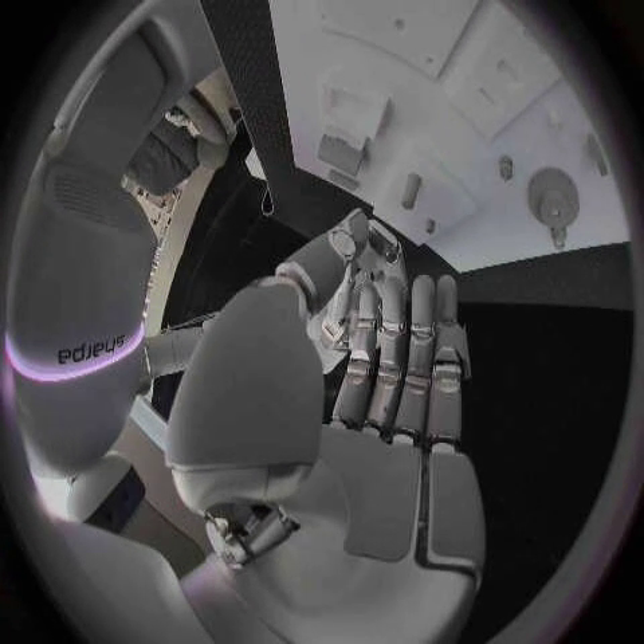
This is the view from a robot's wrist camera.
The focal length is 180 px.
Has the small grey peg at 412,189 got more than 10 cm of space between it and the camera?
yep
Can you see whether the spot at 447,157 or the spot at 204,240 is farther from the camera?
the spot at 204,240
Depth check: which is nearer the camera, the spot at 228,203 or the spot at 273,144?
the spot at 273,144
Is the camera more than 20 cm away from the spot at 415,222?
yep
Which of the spot at 396,216 and the spot at 187,346 is at the greater distance from the camera?
the spot at 187,346
